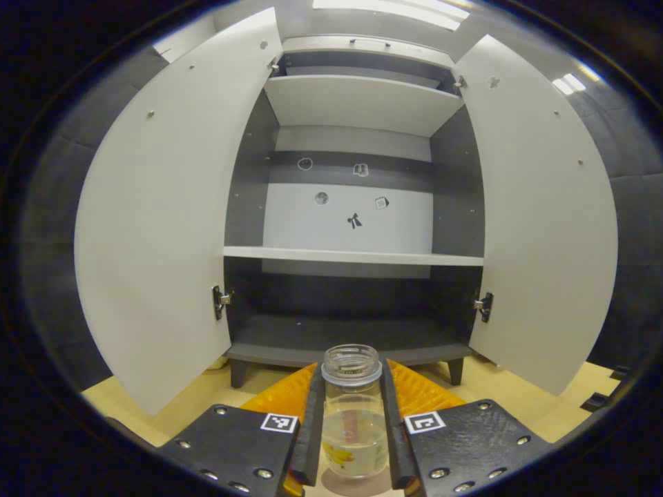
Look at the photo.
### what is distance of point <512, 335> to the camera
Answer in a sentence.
From where the picture was taken, point <512, 335> is about 24.0 cm away.

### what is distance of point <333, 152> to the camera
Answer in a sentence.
From where the picture was taken, point <333, 152> is about 62.3 cm away.

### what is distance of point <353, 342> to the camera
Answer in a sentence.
From where the picture was taken, point <353, 342> is about 42.8 cm away.

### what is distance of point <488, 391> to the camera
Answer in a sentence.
From where the picture was taken, point <488, 391> is about 32.5 cm away.

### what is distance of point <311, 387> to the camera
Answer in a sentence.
From where the picture was taken, point <311, 387> is about 10.4 cm away.

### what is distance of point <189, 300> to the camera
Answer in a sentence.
From where the picture was taken, point <189, 300> is about 25.6 cm away.

